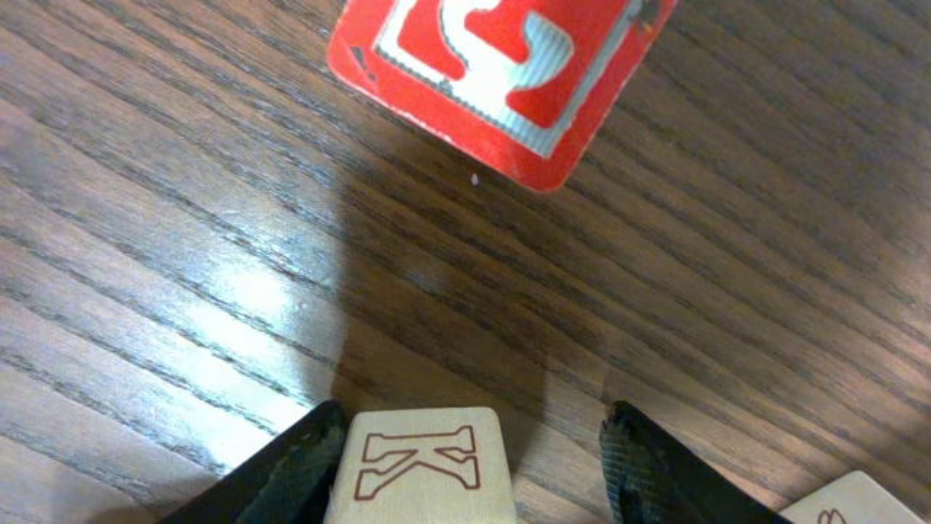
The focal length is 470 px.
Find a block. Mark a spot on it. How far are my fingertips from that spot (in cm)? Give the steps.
Where the fingertips would meet: at (463, 430), depth ≈ 9.5 cm
Block: at (425, 473), depth ≈ 7.7 cm
Ahead = object depth − fingertip depth = 7.7 − 9.5 = -1.8 cm
Right of the fingertips ≈ -0.6 cm
Down from the fingertips ≈ 0.1 cm
Total distance = √(ahead² + right² + down²) = √((-1.8)² + (-0.6)² + 0.1²) = 1.9 cm
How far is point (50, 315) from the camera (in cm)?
8.7
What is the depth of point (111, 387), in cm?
9.2
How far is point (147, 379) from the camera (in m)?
0.092
